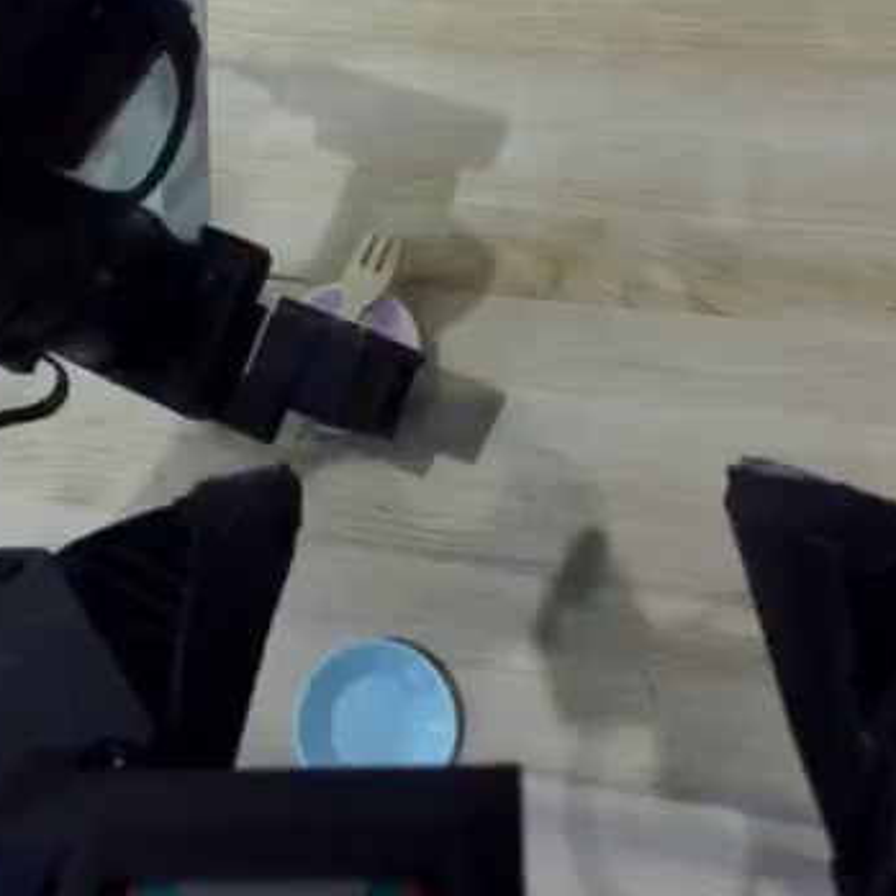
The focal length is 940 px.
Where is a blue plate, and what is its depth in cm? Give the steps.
Position in the image: (378, 707)
Opposite edges: (299, 702), (460, 702)
Apparent span = 460 - 299 = 161 px
True span ≈ 7.8 cm
Distance from the camera = focal length * true span / apparent span = 940 * 7.8 / 161 = 45.5 cm
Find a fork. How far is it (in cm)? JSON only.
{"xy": [360, 265], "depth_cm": 48.7}
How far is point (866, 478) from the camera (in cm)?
43.1
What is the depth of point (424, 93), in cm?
50.9
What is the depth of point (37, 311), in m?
0.286
